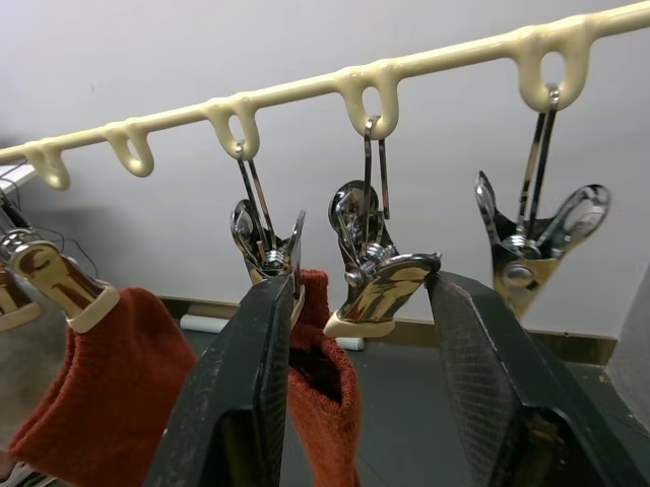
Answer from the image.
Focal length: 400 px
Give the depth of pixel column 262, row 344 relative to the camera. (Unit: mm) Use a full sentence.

Looking through the camera, pixel column 262, row 344 is about 70 millimetres away.

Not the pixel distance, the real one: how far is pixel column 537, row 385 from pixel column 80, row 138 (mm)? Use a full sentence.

Going straight from pixel column 537, row 385 to pixel column 80, row 138 covers 173 millimetres.

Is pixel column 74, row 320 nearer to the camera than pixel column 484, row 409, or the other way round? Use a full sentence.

Comparing pixel column 484, row 409 and pixel column 74, row 320, the smaller distance from the camera belongs to pixel column 484, row 409.

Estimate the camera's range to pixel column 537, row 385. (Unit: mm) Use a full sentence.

The camera is separated from pixel column 537, row 385 by 62 millimetres.

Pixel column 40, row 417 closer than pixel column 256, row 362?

no

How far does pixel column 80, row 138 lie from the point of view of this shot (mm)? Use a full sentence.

The camera is separated from pixel column 80, row 138 by 156 millimetres.

